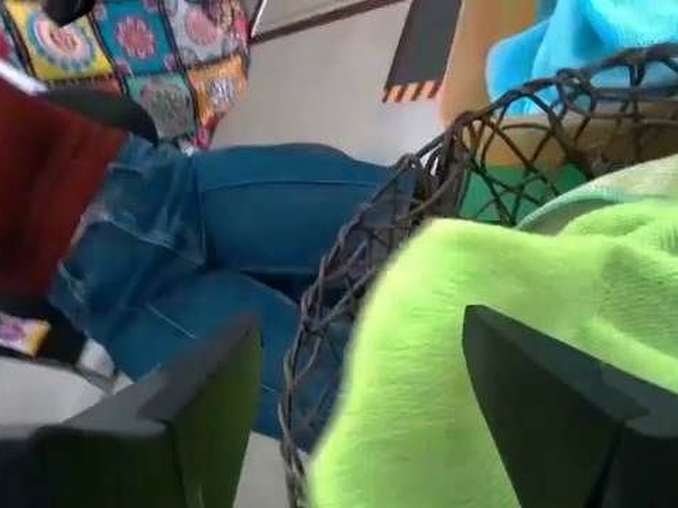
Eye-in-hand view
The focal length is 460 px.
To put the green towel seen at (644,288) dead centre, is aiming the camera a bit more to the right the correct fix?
yes
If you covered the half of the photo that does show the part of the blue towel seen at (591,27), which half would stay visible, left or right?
left
